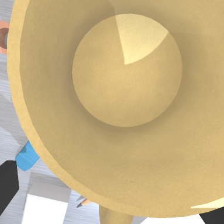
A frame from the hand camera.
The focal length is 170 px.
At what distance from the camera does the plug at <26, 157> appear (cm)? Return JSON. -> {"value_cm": 13.0}
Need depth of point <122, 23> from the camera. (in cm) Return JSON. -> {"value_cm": 11.6}
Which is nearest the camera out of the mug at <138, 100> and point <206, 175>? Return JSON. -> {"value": "point <206, 175>"}
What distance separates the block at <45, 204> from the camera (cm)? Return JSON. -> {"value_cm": 12.6}
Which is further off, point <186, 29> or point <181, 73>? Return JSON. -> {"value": "point <181, 73>"}
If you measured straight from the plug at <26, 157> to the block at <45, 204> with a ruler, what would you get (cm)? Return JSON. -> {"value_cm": 3.7}
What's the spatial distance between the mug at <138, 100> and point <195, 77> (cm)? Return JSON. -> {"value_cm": 3.9}
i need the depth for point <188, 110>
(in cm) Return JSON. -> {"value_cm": 10.6}
